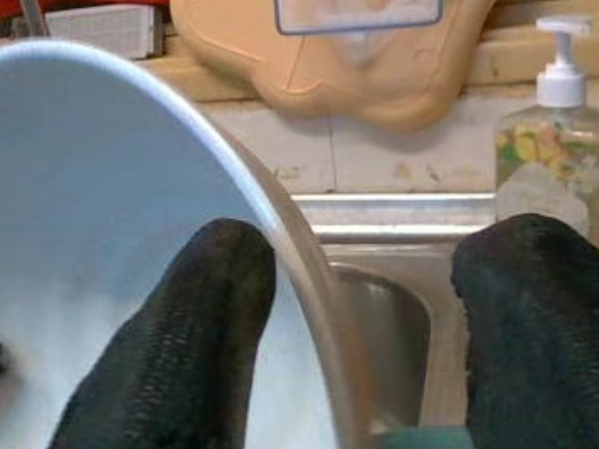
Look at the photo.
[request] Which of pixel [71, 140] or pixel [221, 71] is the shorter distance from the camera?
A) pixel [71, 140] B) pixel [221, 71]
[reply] A)
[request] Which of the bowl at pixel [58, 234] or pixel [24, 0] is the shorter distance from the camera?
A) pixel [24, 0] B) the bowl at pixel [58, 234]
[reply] B)
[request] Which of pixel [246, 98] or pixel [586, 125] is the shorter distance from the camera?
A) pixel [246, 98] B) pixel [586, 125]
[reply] B)
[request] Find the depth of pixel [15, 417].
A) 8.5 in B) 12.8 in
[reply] A)
